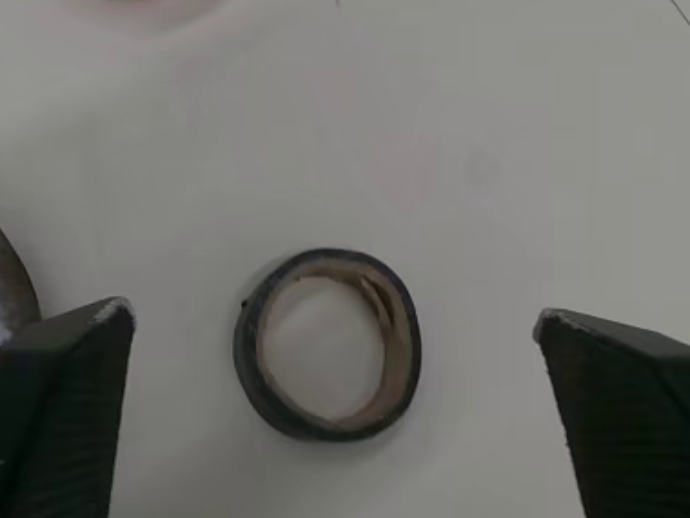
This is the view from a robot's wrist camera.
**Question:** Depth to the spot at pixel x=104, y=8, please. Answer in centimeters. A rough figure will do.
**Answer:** 16

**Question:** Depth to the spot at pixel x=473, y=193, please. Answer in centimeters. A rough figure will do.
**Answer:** 18

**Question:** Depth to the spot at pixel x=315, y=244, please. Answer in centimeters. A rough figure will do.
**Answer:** 17

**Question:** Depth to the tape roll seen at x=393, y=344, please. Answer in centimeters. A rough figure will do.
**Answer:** 16

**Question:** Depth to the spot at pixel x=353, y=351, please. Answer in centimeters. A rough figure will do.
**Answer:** 16

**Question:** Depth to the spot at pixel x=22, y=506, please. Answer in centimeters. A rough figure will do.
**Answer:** 6

